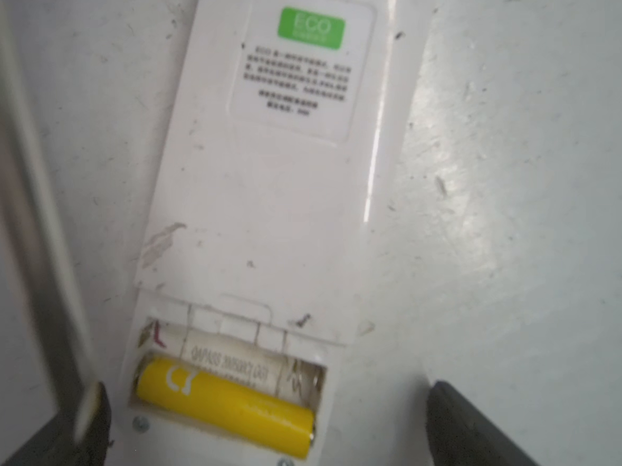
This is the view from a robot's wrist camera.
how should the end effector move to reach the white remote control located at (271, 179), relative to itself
Right: 0.3 cm, up: 5.2 cm, forward: 1.9 cm

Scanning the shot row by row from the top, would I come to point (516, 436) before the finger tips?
No

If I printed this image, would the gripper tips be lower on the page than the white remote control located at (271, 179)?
Yes

